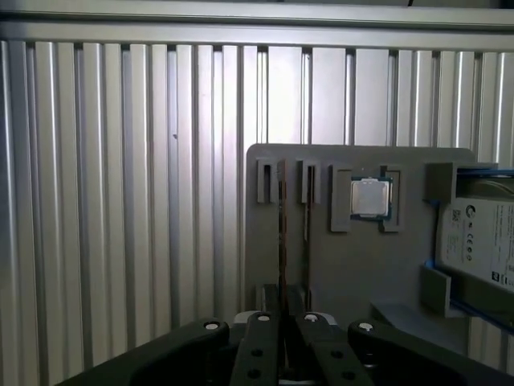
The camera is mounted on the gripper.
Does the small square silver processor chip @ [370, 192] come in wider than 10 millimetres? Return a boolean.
True
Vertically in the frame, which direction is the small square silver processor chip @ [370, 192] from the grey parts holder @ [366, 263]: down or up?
Up
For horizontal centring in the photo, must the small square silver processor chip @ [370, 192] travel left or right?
Left
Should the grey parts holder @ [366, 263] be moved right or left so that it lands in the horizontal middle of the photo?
Left
